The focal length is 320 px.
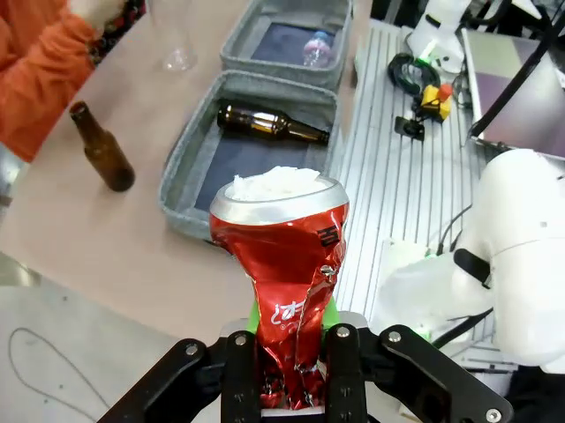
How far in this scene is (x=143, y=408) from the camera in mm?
74

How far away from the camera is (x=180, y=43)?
1.815 ft

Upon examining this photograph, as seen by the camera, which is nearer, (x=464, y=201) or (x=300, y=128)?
(x=300, y=128)

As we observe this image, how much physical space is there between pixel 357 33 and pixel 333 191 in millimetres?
777

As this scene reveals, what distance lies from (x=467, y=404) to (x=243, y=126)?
20.58 inches

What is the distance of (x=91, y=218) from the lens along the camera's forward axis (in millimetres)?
481

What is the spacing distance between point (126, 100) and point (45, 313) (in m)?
1.251

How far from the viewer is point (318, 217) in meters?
0.104

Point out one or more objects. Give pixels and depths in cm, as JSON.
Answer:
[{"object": "crushed shiny red can", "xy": [287, 265], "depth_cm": 11.0}]

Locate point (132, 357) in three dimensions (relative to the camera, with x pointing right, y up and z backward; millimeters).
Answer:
(-646, -609, -1184)

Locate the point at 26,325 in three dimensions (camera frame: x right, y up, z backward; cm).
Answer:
(-127.6, -54.5, -115.4)

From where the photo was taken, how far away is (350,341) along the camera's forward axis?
0.100 m

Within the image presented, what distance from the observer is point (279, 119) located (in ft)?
1.721

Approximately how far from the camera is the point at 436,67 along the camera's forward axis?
0.856 m

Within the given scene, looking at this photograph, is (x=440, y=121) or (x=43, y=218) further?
(x=440, y=121)

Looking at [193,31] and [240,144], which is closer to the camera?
[240,144]

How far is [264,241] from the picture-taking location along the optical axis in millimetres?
106

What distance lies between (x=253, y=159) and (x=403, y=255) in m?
0.361
